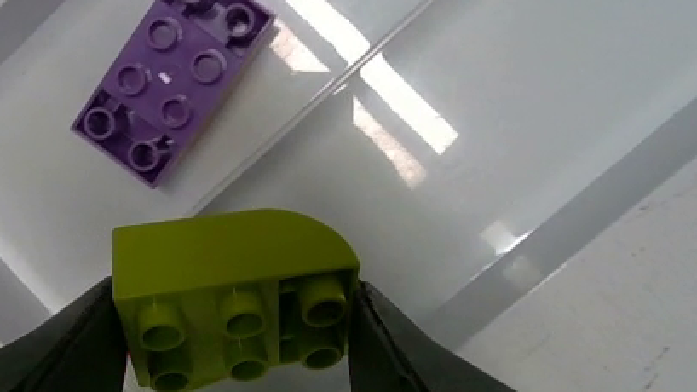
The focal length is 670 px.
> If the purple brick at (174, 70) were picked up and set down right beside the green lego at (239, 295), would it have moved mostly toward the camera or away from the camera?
Toward the camera
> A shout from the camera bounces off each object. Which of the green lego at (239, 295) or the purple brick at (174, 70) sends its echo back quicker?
The green lego
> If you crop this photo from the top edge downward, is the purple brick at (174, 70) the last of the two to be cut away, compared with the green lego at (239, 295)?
No
